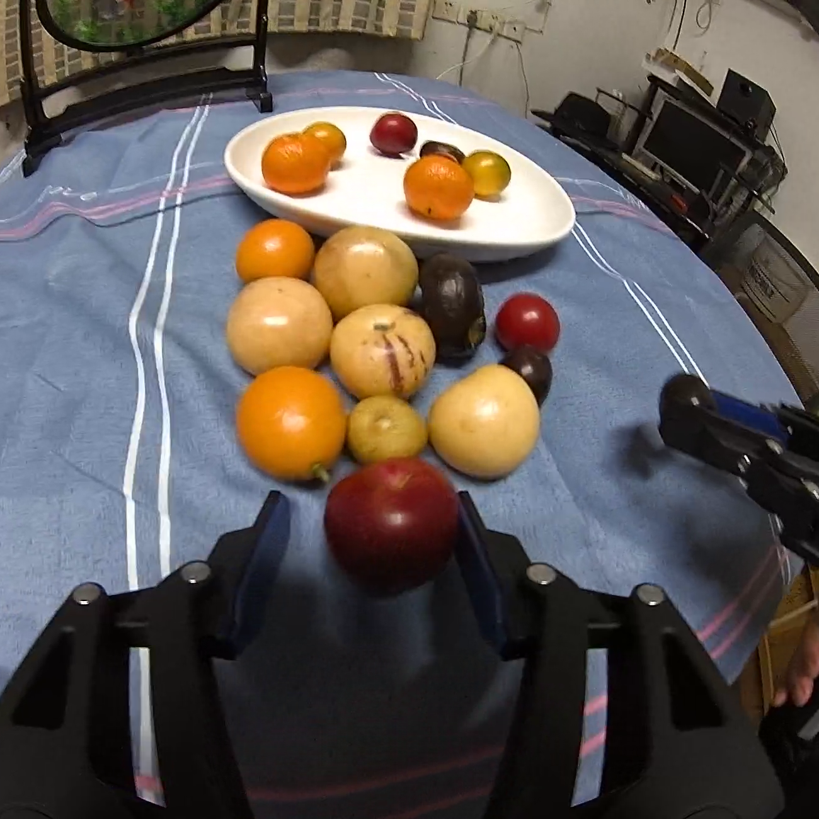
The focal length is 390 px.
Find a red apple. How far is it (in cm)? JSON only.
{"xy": [393, 513], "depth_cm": 9.2}
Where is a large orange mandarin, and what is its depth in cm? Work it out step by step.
Position in the image: (292, 413)
Endpoints: (290, 366), (290, 480)
Size in the image = 480 - 366 = 114 px
Actual size ≈ 3.5 cm
Distance = focal length × actual size / size in the image = 390 × 3.5 / 114 = 12.0 cm
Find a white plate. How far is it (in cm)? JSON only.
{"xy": [530, 217], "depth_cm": 25.0}
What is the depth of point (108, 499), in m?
0.113
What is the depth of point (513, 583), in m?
0.073
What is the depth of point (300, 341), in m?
0.140
